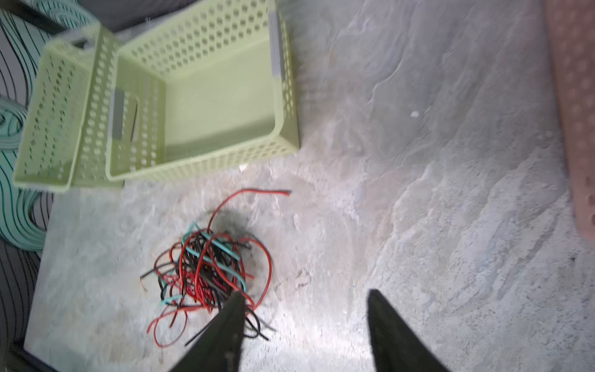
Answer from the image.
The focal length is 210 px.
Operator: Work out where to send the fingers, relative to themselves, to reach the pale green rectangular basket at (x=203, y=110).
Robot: Left 18.0 cm; up 3.2 cm; forward 32.3 cm
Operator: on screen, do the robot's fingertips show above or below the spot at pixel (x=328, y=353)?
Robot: Above
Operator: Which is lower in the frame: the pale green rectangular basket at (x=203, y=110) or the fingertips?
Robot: The fingertips
